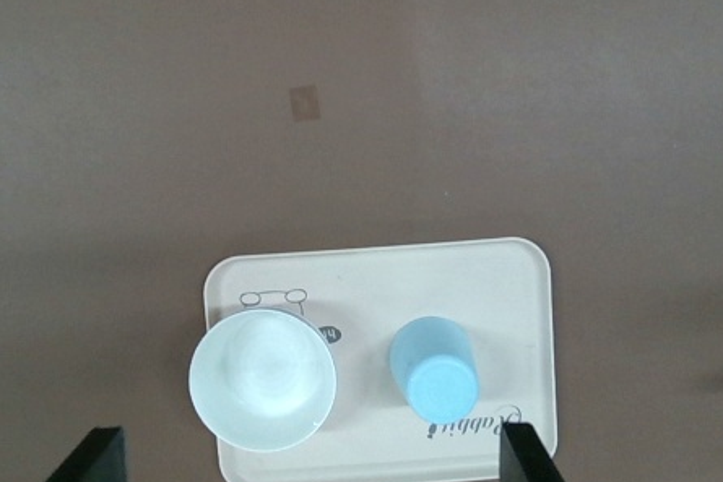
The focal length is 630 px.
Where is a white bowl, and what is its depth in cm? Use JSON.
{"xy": [260, 380], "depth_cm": 55.2}
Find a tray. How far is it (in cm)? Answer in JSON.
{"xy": [514, 271], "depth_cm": 56.4}
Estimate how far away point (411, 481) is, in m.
0.575
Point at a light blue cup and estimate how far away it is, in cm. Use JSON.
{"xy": [432, 367], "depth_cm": 48.1}
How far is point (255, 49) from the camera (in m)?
0.548
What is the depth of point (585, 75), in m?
0.554
